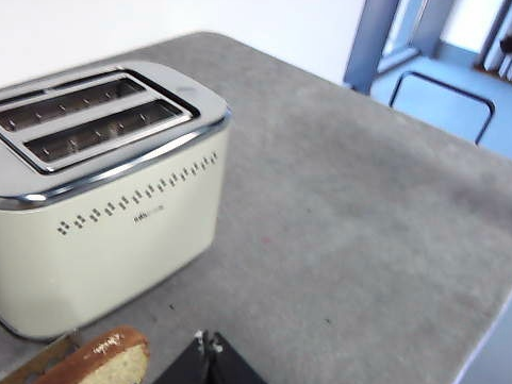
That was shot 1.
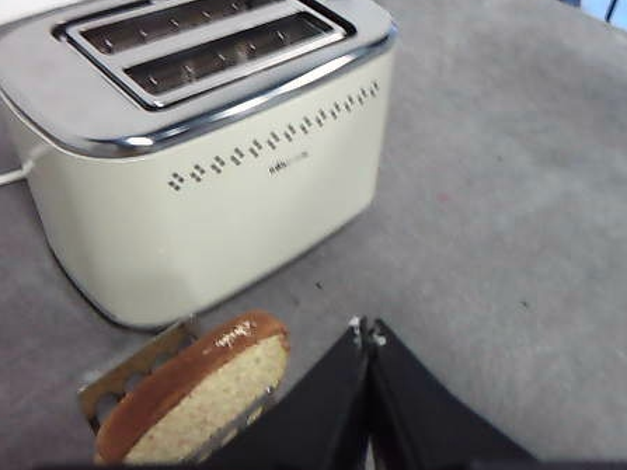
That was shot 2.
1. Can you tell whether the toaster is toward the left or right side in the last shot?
Left
